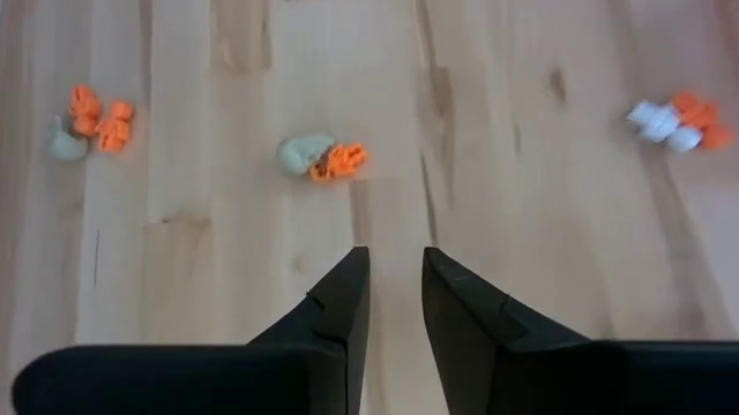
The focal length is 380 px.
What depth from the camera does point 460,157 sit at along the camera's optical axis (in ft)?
0.713

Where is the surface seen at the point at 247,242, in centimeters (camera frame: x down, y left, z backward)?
(2.2, 7.1, -22.5)

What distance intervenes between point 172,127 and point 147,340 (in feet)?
0.441

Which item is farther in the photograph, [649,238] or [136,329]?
[136,329]

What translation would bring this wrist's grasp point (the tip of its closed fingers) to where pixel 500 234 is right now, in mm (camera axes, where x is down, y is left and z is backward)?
(-2, -63, -98)

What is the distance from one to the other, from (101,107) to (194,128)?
7.3cm

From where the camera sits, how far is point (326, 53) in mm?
241

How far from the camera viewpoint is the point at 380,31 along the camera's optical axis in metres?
0.238

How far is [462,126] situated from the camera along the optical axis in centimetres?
22.1

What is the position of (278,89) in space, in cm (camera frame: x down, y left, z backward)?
(-7.4, 5.6, -24.0)

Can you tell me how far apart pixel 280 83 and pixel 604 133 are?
0.196 m

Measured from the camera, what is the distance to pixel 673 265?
19.3 cm

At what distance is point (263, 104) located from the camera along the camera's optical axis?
0.240 m

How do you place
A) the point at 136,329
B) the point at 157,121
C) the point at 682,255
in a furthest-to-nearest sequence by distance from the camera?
the point at 157,121 → the point at 136,329 → the point at 682,255

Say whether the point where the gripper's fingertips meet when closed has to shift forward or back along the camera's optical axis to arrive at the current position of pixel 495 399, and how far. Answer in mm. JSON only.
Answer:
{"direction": "back", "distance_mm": 47}

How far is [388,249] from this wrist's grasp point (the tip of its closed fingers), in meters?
0.104

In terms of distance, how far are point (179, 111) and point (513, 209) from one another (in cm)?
21.9

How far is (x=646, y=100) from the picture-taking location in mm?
209

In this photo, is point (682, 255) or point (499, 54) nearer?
point (682, 255)

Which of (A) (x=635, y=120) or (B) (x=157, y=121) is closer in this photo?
(A) (x=635, y=120)

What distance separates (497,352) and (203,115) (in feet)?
0.781

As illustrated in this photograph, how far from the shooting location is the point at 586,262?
198 millimetres

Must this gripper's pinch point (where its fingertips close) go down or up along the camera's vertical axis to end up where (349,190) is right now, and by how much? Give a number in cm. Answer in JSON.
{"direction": "up", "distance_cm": 2.7}

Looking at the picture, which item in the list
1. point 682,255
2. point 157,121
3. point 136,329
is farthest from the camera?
point 157,121

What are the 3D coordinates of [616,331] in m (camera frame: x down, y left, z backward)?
(0.065, -0.128, -0.191)

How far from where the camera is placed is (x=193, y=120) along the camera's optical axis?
245 millimetres

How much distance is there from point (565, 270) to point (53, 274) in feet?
1.013
